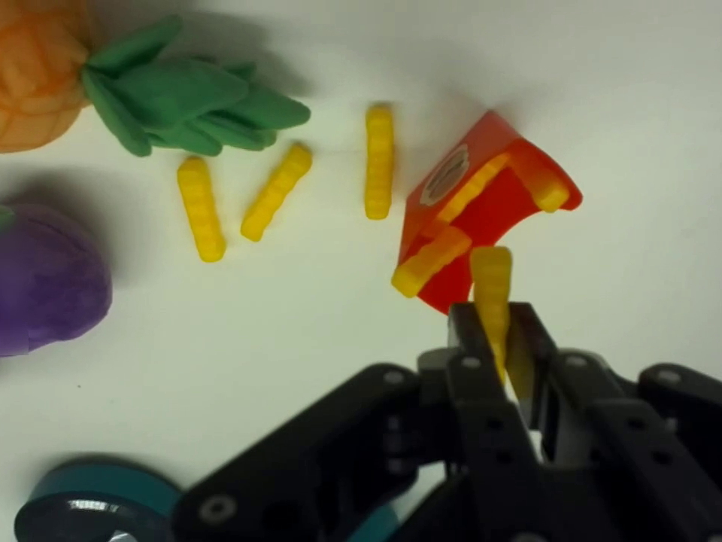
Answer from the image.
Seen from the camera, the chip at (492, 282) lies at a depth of 16.7 cm.
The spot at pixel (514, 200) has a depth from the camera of 22.2 cm.
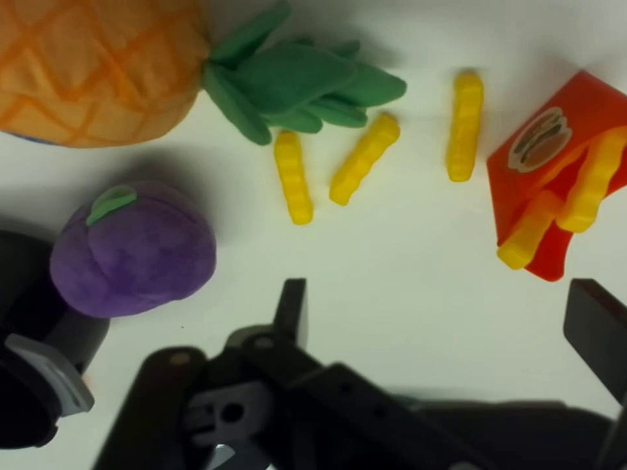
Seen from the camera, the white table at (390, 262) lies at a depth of 30.0 cm.
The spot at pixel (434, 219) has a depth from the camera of 27.6 cm.
